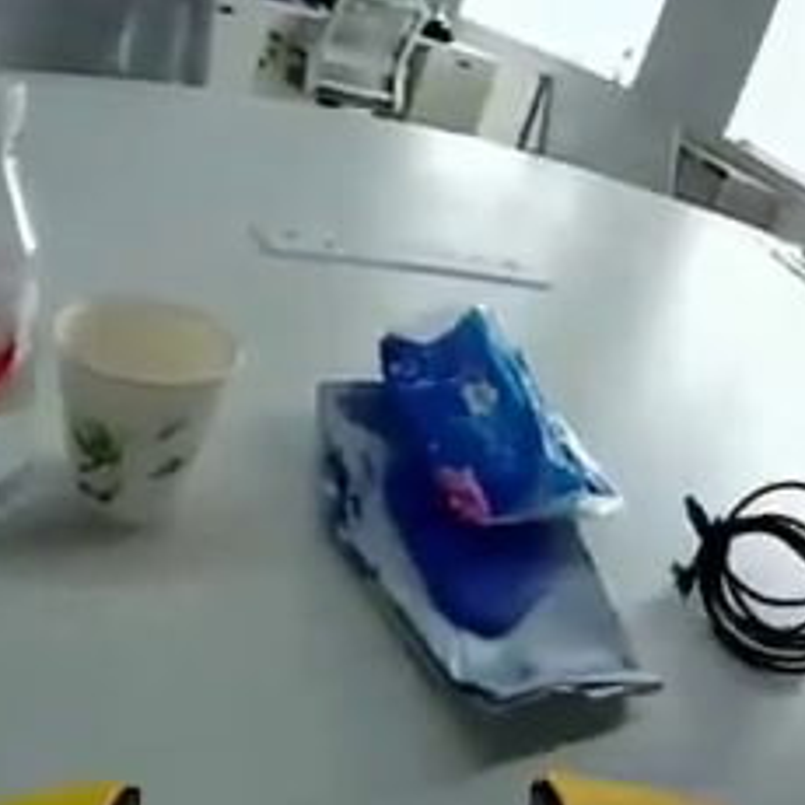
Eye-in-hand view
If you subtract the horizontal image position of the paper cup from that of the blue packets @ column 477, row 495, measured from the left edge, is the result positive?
yes
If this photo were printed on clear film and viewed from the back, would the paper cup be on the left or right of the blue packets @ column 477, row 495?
right
